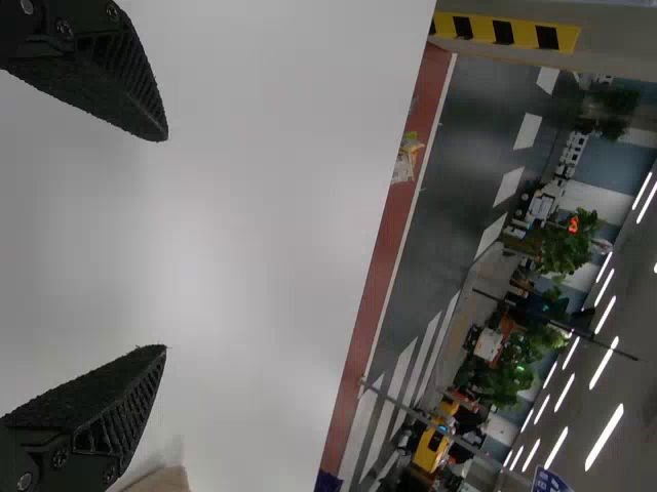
How far from the camera would you say the spot at (x=224, y=127) is (inches)? Answer: 11.9 inches
Report the depth value at the spot at (x=443, y=211). I need it in inches. Answer: 162.8 inches
Looking at this photo, what's the depth of the spot at (x=434, y=105) (inches)? Answer: 112.1 inches
How far does the spot at (x=260, y=465) lie from the point of view of this shot (inches)? Answer: 22.5 inches
The spot at (x=324, y=227) — depth (inches)? Answer: 18.8 inches
Work out which of the spot at (x=133, y=238) and the spot at (x=541, y=383) is closer to the camera. Answer: the spot at (x=133, y=238)
Could you tell me how far apart the spot at (x=260, y=465) and the spot at (x=324, y=227) really are (inches)? Answer: 14.3 inches
